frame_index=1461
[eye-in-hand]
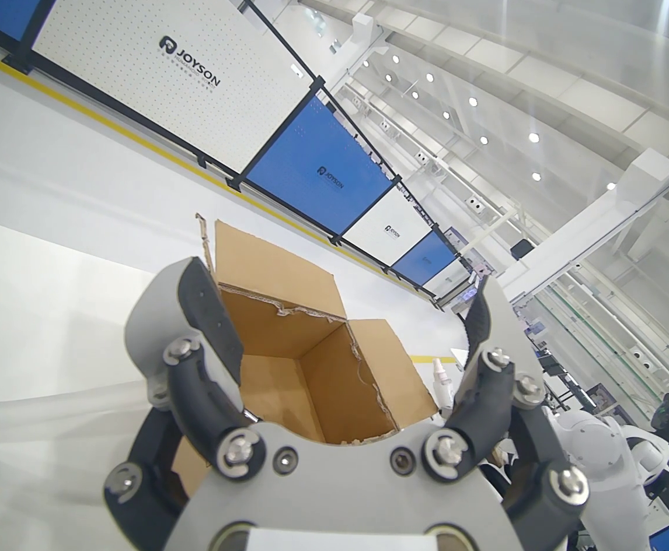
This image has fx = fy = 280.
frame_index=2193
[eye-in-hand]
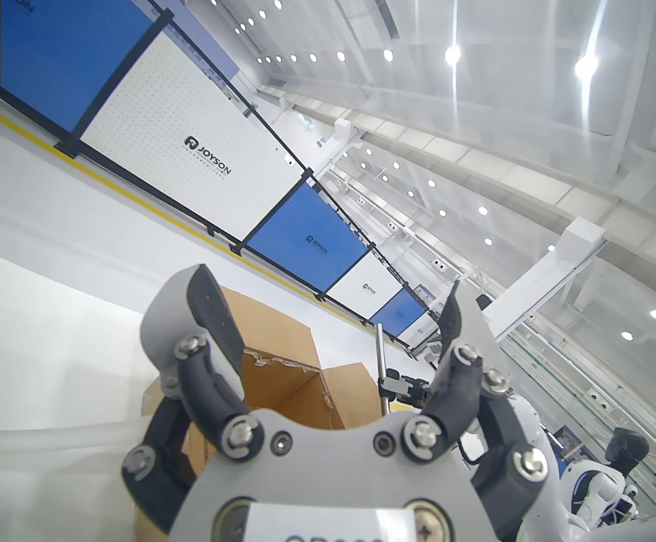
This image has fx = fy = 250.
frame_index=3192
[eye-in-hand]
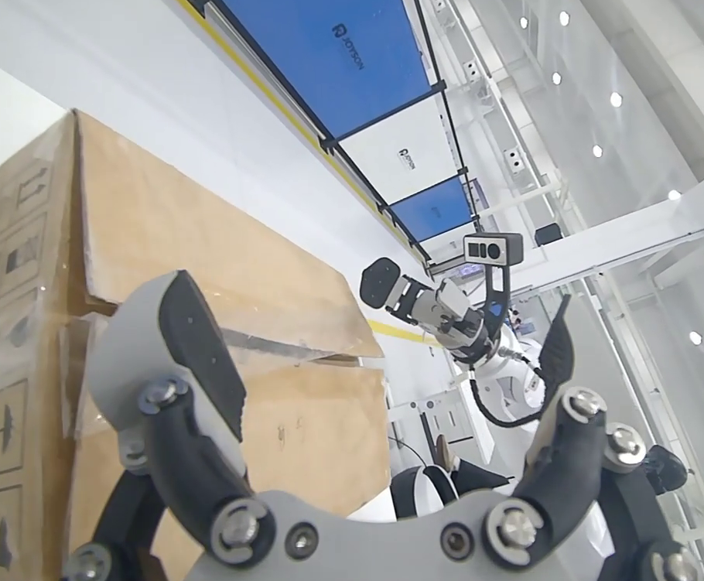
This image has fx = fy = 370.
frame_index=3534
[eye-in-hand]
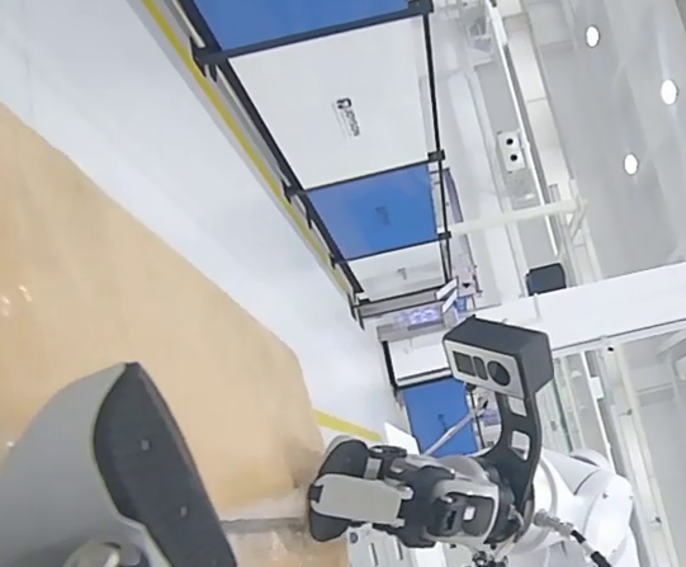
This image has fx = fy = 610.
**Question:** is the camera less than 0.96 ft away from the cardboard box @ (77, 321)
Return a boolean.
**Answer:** true

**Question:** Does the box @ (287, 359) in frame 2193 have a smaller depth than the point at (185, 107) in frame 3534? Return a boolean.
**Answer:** true

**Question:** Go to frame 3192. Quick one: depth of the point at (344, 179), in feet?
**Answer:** approximately 12.1 ft

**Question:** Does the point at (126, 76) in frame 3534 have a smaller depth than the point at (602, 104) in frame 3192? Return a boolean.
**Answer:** true

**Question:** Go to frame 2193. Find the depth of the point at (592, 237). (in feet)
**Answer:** approximately 16.9 ft

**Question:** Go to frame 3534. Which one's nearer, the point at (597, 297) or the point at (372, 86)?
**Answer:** the point at (372, 86)

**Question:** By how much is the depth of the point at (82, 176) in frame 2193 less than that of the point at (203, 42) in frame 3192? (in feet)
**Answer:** 1.3 ft

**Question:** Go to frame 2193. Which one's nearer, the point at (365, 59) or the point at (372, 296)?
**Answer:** the point at (372, 296)

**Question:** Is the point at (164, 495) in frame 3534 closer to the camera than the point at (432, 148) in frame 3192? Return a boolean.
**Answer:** true

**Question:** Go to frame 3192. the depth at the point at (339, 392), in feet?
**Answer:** approximately 1.1 ft

